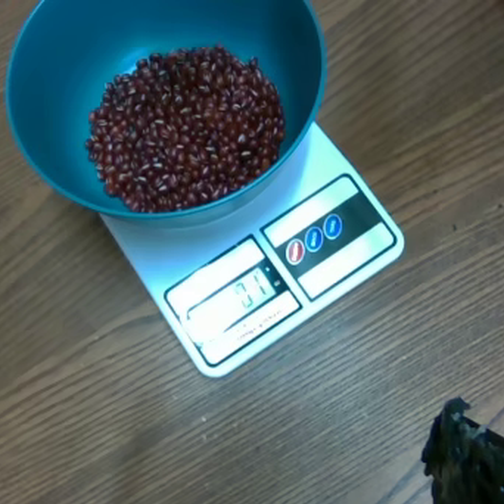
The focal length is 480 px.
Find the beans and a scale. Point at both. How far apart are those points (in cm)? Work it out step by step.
Beans: pixel (183, 126), depth: about 28.9 cm
Scale: pixel (155, 252), depth: about 30.5 cm
Difference in the image plane: about 7.8 cm
Depth difference = 30.5 - 28.9 = 1.6 cm
Total distance = sqrt(difference in the image plane^2 + depth difference^2) = sqrt(7.8^2 + 1.6^2) = 8.0 cm
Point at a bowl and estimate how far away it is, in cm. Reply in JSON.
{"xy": [43, 148], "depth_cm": 26.5}
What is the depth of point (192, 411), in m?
0.299
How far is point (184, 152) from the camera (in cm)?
28.6
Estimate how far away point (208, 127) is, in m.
0.287
